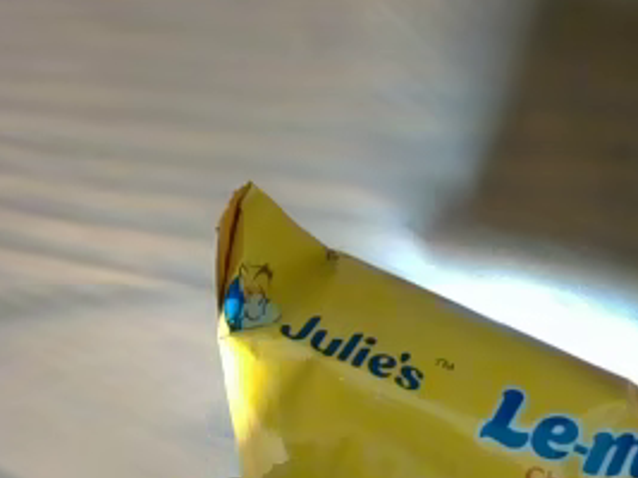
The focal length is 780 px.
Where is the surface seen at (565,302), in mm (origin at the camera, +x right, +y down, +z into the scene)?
(48, 12, 145)

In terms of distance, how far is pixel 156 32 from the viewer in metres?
0.170

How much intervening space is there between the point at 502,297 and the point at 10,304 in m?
0.127

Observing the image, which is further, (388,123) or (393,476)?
(388,123)

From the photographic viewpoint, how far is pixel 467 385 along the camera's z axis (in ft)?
0.250

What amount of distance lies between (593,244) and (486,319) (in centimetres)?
6.4

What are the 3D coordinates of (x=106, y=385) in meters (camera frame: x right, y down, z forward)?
(-0.051, 0.036, 0.200)

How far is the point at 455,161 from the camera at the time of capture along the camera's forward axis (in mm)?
148

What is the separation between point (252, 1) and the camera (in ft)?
0.522

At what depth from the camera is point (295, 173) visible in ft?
0.536

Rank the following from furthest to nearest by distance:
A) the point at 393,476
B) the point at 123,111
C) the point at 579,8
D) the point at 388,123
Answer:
1. the point at 123,111
2. the point at 388,123
3. the point at 579,8
4. the point at 393,476

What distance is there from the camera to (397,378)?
77mm

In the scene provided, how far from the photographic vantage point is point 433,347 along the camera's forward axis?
80 mm

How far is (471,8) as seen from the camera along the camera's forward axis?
0.460 feet

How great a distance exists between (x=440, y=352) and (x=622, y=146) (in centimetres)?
7.4

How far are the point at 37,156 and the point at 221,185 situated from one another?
0.161ft

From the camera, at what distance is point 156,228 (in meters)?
0.182

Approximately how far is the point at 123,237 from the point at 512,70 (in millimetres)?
98

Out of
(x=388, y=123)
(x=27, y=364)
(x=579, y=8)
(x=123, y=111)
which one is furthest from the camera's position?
(x=27, y=364)

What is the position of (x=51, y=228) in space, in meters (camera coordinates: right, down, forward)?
(-0.063, -0.002, 0.195)

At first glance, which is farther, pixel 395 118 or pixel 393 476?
pixel 395 118

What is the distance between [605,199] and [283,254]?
7.3 centimetres
